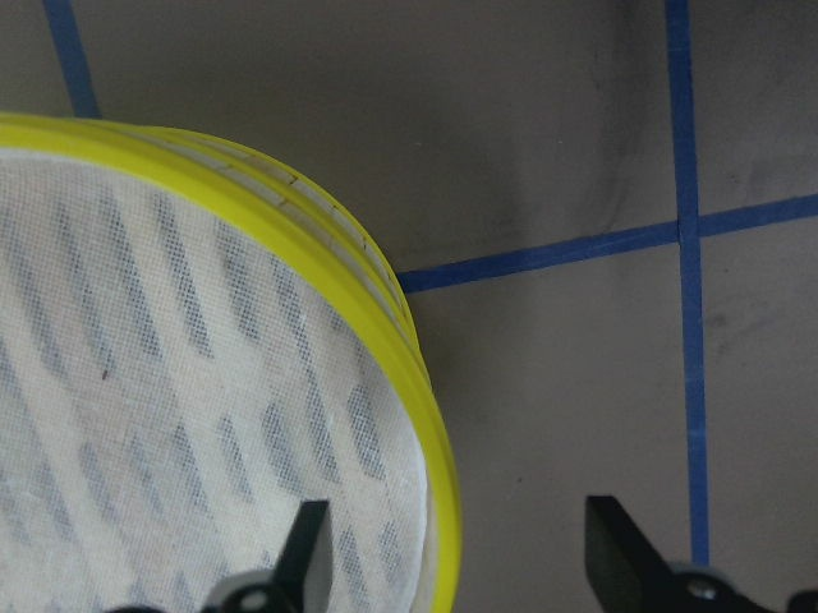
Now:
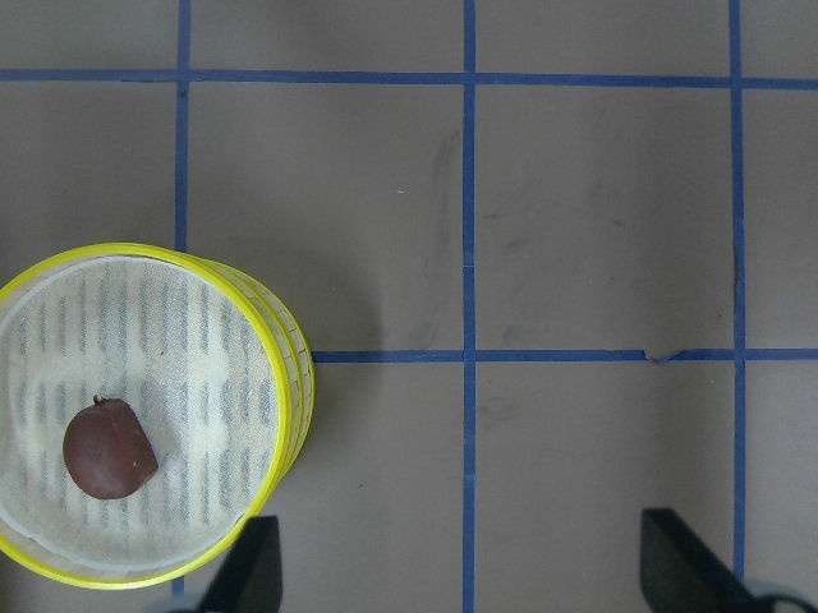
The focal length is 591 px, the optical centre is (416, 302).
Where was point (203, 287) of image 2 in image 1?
[158, 200]
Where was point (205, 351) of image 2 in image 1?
[204, 351]
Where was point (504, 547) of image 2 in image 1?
[754, 521]
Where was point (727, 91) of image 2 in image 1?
out of view
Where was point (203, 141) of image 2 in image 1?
out of view
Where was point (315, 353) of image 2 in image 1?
[404, 276]
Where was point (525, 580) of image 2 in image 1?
[786, 558]
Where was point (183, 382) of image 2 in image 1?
[173, 425]
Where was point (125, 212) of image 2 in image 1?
out of view
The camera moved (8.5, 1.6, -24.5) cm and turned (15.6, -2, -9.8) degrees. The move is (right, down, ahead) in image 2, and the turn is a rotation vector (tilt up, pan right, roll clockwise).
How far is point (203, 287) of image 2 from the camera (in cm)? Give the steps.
Match in image 1: (158, 200)
Lens distortion: small
With the camera's turn undone = (158, 200) rotated by (-15.6, 2, 9.8) degrees = (194, 322)
Disparity in y = 322 - 287 = 35 px
Pixels from centre = 322 - 302 = 20 px
Depth = (focal length × move down - pixels from centre × move ahead) / disparity = (591 × 1.6 - 20 × (-24.5)) / 35 = (945.6 - (-490)) / 35 = 1435.6 / 35 = 41.0 cm
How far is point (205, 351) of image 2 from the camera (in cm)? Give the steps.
Match in image 1: (204, 351)
Lens distortion: small
With the camera's turn undone = (204, 351) rotated by (-15.6, 2, 9.8) degrees = (197, 481)
Disparity in y = 481 - 351 = 130 px
Pixels from centre = 481 - 302 = 179 px
Depth = (focal length × move down - pixels from centre × move ahead) / disparity = (591 × 1.6 - 179 × (-24.5)) / 130 = (945.6 - (-4385.5)) / 130 = 5331.1 / 130 = 41.0 cm
